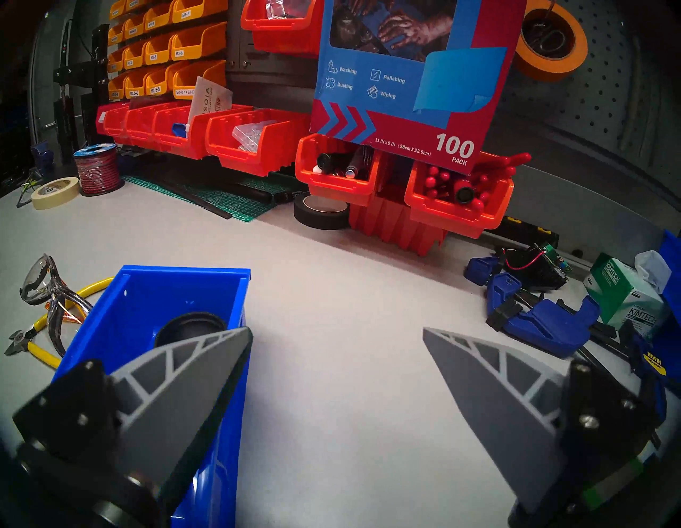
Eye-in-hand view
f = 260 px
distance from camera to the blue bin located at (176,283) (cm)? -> Approx. 20.0 centimetres.
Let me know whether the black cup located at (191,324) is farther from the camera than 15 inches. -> No.
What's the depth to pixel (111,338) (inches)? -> Approx. 6.5 inches.
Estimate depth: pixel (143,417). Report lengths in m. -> Approx. 0.052 metres.
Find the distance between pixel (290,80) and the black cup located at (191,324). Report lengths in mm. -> Approx. 457 millimetres.
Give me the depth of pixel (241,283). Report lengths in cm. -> Approx. 19.7 centimetres.
